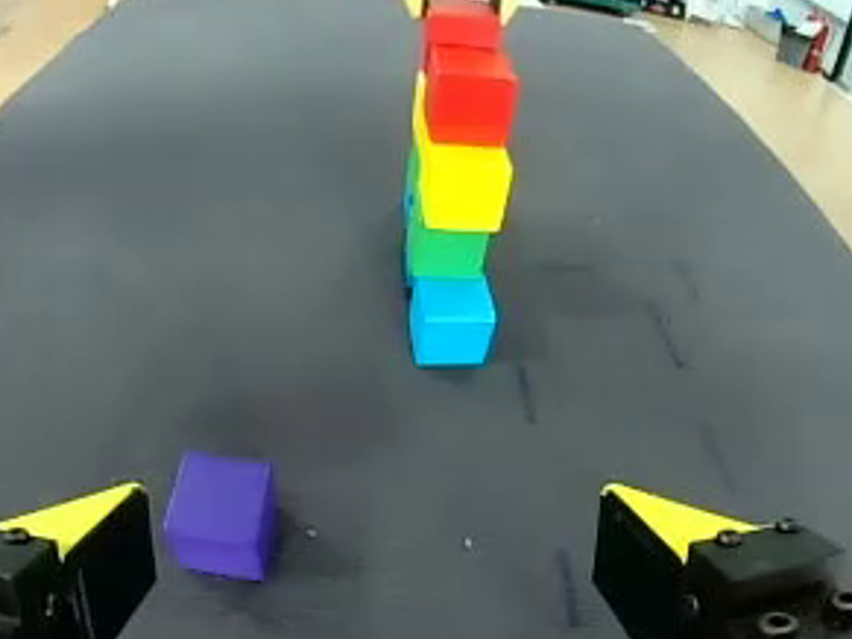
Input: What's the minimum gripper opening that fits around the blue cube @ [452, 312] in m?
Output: 0.035
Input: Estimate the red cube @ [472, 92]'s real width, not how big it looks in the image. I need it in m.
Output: 0.034
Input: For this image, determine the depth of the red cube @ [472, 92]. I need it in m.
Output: 0.221
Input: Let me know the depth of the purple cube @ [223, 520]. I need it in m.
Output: 0.171
